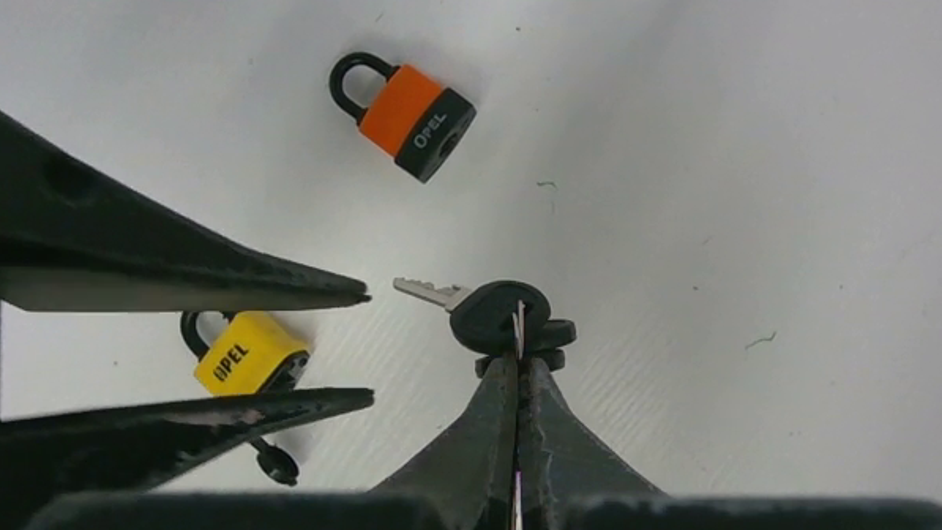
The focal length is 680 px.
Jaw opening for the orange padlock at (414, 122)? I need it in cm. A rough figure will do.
4 centimetres.
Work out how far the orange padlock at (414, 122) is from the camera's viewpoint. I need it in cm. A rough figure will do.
33 centimetres.
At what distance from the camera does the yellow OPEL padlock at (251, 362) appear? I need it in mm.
329 millimetres.
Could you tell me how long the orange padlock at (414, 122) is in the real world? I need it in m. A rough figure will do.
0.07 metres.
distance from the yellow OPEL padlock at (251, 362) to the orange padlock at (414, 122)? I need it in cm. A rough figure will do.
14 centimetres.
